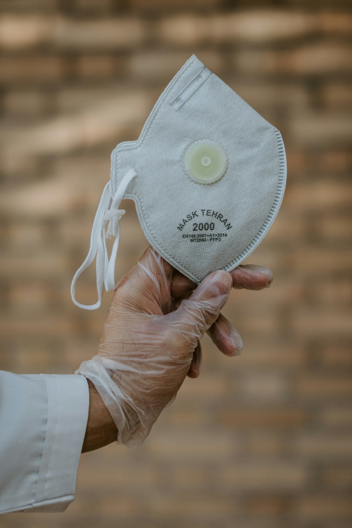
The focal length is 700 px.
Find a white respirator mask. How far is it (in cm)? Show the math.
Pixel: (193, 179)
Edges: (94, 308), (246, 103)
Span in the image = sqrt((246 - 94)^2 + (308 - 103)^2) = 255 px
Actual span: about 20.6 cm
Distance from the camera = focal length * actual span / span in the image = 700 * 20.6 / 255 = 56.5 cm
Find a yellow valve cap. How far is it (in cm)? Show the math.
Pixel: (205, 161)
Edges: (201, 182), (209, 139)
Span in the image = sqrt((209 - 201)^2 + (182 - 139)^2) = 44 px
Actual span: about 3.5 cm
Distance from the camera = focal length * actual span / span in the image = 700 * 3.5 / 44 = 55.7 cm
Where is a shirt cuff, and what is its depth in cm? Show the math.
Pixel: (62, 441)
Edges: (51, 511), (71, 375)
Span in the image = sqrt((71 - 51)^2 + (511 - 375)^2) = 137 px
Actual span: about 10.7 cm
Distance from the camera = focal length * actual span / span in the image = 700 * 10.7 / 137 = 54.7 cm
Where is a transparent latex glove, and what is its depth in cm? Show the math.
Pixel: (161, 338)
Edges: (108, 410), (238, 266)
Span in the image = sqrt((238 - 108)^2 + (410 - 266)^2) = 194 px
Actual span: about 15.8 cm
Distance from the camera = focal length * actual span / span in the image = 700 * 15.8 / 194 = 57.0 cm
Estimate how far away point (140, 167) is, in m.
0.562
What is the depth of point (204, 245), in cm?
57.2
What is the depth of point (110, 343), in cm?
57.5
